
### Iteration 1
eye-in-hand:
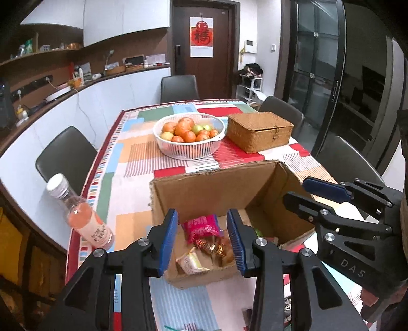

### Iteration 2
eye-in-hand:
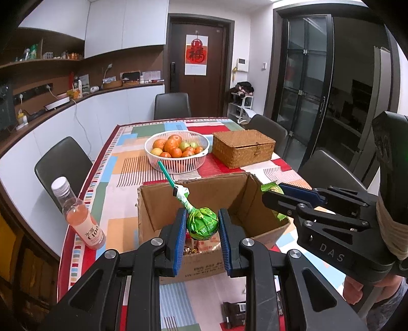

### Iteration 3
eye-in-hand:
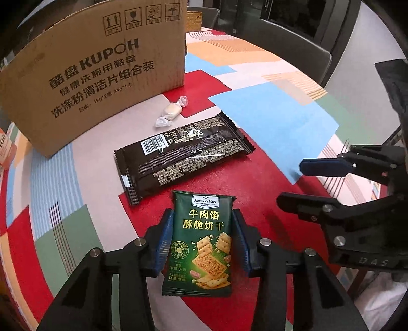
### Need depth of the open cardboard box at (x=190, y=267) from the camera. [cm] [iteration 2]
Roughly 20.2cm

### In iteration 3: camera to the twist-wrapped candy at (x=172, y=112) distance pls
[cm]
Roughly 17.0cm

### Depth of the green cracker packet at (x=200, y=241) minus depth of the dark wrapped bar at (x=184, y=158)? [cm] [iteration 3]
Roughly -3.1cm

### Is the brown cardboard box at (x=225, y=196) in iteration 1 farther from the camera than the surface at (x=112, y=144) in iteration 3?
Yep

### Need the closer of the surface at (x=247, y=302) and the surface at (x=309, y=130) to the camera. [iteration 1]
The surface at (x=247, y=302)

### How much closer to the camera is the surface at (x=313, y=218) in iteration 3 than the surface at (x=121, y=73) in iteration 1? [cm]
126.0cm

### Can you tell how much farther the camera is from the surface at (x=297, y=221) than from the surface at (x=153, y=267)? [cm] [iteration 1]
Roughly 17.1cm

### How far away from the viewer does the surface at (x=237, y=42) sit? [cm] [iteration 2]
Roughly 168.7cm

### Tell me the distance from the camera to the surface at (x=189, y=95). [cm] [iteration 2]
Roughly 221.8cm

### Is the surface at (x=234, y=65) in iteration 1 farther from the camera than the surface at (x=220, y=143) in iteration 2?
Yep

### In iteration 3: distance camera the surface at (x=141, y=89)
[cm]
Roughly 17.0cm

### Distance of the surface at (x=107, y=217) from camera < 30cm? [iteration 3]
Yep

